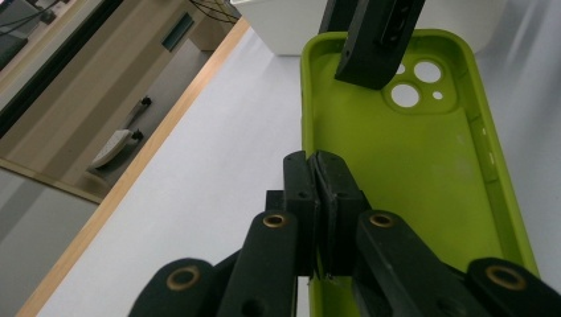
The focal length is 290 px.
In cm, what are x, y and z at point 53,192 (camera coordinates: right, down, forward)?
(-98.5, 14.9, 123.1)

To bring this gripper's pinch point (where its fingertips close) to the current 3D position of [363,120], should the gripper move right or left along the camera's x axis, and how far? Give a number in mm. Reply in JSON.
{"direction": "right", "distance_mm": 34}

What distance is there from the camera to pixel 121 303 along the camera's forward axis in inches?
12.68

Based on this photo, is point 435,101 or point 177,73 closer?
point 435,101

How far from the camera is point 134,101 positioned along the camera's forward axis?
1.396m

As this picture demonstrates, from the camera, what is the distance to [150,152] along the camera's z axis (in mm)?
501

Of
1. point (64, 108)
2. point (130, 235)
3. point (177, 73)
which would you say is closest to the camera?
point (130, 235)

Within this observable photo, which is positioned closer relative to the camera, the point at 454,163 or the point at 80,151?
the point at 454,163

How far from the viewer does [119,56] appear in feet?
4.255

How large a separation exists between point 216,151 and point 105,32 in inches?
48.07

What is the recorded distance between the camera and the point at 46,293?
440 millimetres

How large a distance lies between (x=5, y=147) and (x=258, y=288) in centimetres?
151.1

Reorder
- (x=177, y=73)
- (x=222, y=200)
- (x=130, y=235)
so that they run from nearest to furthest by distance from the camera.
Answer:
1. (x=222, y=200)
2. (x=130, y=235)
3. (x=177, y=73)

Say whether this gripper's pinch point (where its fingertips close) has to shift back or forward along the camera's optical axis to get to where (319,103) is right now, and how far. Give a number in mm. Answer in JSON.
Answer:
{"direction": "forward", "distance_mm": 40}

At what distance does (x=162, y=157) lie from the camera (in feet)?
1.422

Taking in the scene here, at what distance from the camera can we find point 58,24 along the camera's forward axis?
1.109 m

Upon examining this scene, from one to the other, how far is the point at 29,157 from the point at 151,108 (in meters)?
0.920

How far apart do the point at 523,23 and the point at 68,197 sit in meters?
1.580

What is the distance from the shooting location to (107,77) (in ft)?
4.231

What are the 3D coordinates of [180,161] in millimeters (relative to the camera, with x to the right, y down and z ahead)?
(-141, 5, 403)

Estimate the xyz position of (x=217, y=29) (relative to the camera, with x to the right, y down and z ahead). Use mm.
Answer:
(-378, -763, 1701)

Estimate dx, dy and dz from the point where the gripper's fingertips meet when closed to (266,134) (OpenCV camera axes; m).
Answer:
(-0.027, -0.036, 0.225)

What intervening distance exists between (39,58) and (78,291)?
108.8 centimetres

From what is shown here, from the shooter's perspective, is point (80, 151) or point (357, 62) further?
point (80, 151)

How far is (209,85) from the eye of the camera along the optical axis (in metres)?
0.470

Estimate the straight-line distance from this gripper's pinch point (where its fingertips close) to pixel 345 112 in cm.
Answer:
5.8

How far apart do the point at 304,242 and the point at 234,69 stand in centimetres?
41.6
